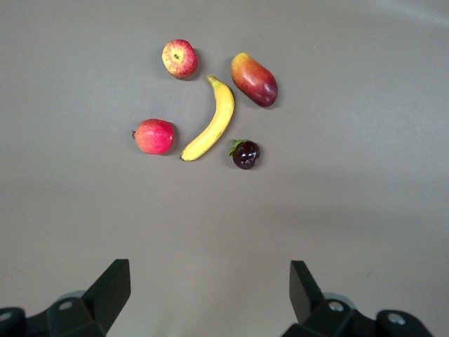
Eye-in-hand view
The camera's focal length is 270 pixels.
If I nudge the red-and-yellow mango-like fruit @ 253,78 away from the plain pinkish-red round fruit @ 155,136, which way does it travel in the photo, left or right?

right

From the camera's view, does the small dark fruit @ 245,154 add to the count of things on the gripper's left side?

no

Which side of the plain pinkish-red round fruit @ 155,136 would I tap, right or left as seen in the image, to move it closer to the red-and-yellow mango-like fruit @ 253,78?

left

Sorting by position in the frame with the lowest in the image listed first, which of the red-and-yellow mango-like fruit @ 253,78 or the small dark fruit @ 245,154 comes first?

the small dark fruit

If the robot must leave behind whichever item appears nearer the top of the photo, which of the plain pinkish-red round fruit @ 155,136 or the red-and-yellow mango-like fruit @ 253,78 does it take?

the plain pinkish-red round fruit

